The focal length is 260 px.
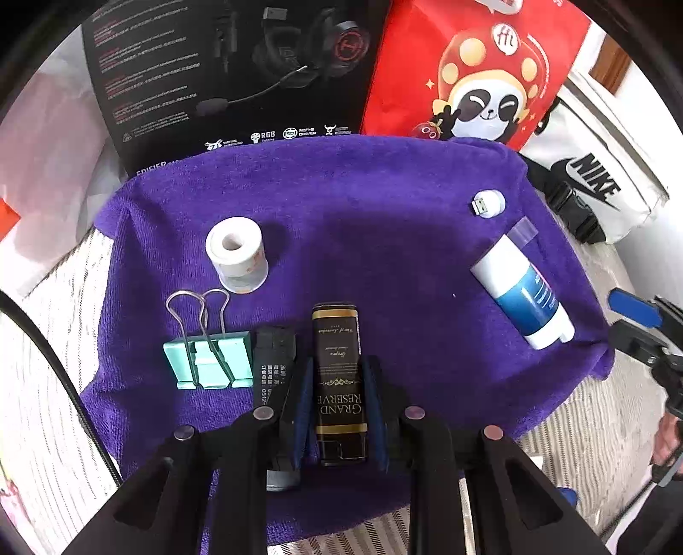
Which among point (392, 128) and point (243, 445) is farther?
point (392, 128)

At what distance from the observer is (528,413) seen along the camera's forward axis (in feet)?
0.393

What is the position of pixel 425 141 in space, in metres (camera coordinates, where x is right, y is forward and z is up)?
(0.071, 0.174, 0.123)

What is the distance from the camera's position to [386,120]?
0.600 feet

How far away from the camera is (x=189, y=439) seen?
0.061 meters

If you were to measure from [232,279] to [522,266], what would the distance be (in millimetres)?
168

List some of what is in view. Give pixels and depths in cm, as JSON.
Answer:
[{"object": "purple towel", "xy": [384, 239], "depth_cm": 16.6}, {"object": "mint binder clip", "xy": [210, 362], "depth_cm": 10.7}, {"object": "tape roll", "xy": [237, 253], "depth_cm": 11.5}, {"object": "small black box", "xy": [273, 362], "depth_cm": 11.5}]

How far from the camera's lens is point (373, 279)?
0.500 ft

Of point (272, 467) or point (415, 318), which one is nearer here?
point (272, 467)

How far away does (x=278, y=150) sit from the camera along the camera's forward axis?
0.490 feet

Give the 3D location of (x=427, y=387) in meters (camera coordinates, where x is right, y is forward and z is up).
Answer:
(0.049, 0.131, -0.049)

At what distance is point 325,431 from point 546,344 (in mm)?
146

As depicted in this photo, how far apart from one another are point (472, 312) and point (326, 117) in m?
0.187

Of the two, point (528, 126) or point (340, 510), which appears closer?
point (340, 510)

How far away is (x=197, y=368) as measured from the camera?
4.21 inches

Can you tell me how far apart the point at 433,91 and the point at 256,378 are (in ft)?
0.785

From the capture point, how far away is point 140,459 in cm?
7.2

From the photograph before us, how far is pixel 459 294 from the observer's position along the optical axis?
0.157 m
